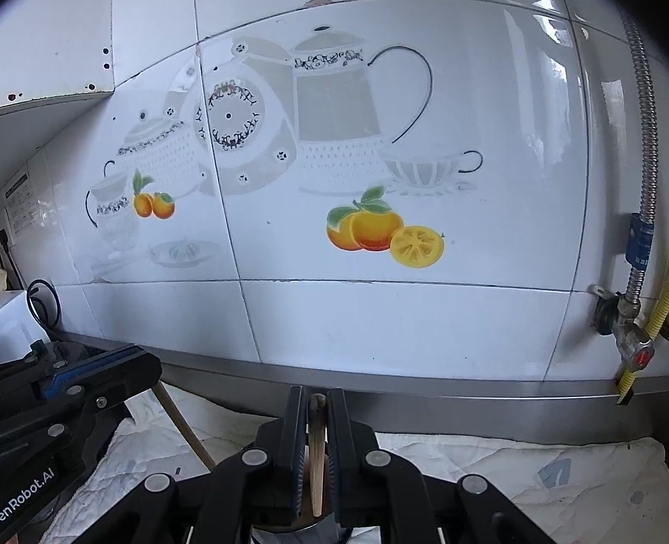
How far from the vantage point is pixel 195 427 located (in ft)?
1.22

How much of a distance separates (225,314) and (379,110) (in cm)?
26.1

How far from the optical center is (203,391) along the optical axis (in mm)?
363

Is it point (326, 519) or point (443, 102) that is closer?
point (326, 519)

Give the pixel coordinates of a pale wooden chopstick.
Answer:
(317, 466)

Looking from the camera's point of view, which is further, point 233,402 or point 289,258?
point 233,402

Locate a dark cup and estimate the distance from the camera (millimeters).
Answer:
(302, 543), 183 millimeters

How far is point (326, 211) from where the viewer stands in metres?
0.26

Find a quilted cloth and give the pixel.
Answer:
[542,476]

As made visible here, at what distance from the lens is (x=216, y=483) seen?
0.06m

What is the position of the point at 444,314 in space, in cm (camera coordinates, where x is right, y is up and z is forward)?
(10.1, -3.7, 27.4)

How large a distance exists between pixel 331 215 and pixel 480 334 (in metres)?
0.18

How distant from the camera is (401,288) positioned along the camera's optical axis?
0.901 feet

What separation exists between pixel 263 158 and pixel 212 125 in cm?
6.1

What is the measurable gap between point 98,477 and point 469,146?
585mm

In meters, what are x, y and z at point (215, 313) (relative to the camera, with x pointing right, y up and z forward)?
(-0.136, -0.046, 0.340)

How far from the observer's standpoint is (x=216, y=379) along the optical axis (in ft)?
1.14

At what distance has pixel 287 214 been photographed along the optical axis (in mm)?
272

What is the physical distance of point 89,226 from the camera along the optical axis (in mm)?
334
